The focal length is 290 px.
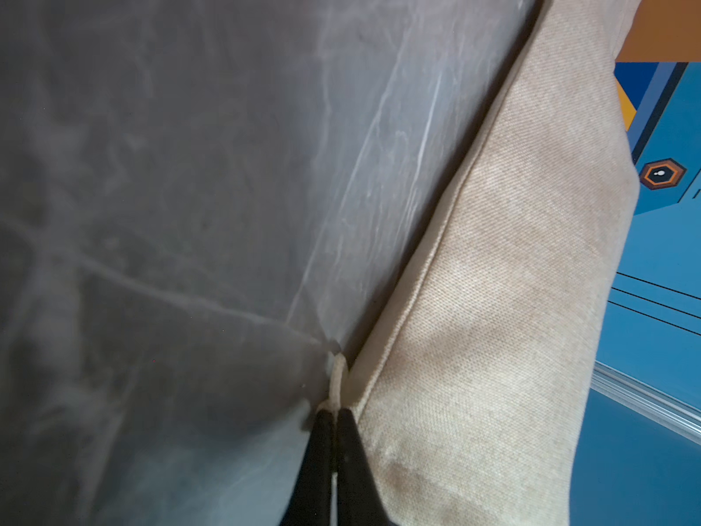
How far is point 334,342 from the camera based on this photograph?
4.11 inches

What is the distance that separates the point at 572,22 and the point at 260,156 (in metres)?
0.177

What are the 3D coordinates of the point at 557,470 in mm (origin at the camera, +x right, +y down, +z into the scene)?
(90, 85, 134)

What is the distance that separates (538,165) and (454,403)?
103 millimetres

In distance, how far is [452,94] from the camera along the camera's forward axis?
4.24 inches

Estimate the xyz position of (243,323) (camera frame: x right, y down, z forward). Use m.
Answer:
(-0.025, 0.013, 0.068)

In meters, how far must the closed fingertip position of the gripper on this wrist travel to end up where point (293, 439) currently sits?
0.023

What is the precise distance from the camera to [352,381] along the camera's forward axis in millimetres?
112

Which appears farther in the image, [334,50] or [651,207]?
[651,207]

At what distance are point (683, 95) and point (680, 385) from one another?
55.5 cm

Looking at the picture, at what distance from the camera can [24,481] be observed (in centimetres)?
4.5

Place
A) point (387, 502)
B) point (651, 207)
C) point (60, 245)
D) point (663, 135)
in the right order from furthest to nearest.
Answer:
point (651, 207) → point (663, 135) → point (387, 502) → point (60, 245)

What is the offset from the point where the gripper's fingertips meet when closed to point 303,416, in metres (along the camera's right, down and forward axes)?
(-0.012, 0.002, 0.010)

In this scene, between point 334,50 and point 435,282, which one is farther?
point 435,282

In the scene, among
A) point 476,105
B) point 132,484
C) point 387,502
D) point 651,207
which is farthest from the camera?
point 651,207

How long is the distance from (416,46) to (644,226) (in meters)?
0.625

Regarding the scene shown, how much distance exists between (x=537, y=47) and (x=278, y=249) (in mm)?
150

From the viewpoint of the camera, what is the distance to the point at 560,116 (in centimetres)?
14.2

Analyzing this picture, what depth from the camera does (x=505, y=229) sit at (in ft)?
0.416

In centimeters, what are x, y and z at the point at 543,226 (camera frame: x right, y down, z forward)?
(8.5, -1.5, 13.4)

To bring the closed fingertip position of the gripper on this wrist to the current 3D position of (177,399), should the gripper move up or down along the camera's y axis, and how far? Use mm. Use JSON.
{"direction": "up", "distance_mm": 22}

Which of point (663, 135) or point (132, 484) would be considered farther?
point (663, 135)

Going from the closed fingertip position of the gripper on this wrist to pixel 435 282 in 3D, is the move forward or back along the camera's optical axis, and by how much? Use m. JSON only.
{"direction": "forward", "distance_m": 0.020}

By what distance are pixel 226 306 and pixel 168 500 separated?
1.94 inches

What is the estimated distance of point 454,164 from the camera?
0.131 metres

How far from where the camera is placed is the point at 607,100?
0.525 ft

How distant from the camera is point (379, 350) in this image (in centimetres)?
11.1
